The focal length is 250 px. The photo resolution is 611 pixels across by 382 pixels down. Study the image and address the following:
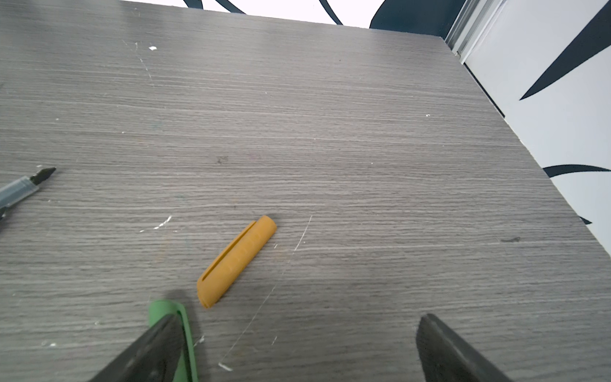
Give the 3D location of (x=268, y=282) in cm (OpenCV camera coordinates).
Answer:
(-2.3, 5.2, 15.1)

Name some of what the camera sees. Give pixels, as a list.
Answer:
- green cap (189, 350)

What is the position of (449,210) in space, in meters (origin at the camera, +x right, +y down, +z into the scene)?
(0.119, 0.015, 0.203)

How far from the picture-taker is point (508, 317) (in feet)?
0.53

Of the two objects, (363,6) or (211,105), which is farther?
(363,6)

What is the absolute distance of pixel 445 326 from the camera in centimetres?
8.0

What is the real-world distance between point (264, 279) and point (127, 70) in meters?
0.25

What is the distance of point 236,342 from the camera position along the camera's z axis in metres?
0.13

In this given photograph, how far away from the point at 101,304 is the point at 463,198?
265 millimetres

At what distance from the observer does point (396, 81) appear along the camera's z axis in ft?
1.01

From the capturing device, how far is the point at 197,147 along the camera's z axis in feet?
0.66

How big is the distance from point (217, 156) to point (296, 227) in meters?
0.09

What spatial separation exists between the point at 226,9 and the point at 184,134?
0.27 metres

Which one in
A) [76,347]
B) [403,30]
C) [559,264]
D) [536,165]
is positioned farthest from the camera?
[403,30]

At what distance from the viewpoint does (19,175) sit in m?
0.17

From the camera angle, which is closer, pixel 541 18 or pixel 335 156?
pixel 335 156

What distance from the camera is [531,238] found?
7.88 inches

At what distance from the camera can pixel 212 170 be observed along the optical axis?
0.626 ft
